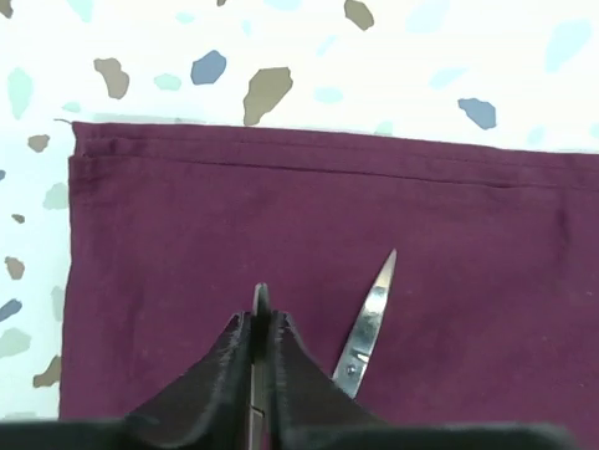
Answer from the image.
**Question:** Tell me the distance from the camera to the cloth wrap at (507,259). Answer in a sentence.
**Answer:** The distance from the camera to the cloth wrap at (507,259) is 7 inches.

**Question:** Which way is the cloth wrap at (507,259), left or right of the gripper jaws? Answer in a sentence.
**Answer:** The cloth wrap at (507,259) is positioned to the gripper's right.

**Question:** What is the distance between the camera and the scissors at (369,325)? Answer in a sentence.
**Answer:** Looking through the camera, the scissors at (369,325) are about 7 inches away.

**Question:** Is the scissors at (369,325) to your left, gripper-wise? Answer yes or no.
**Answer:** No.

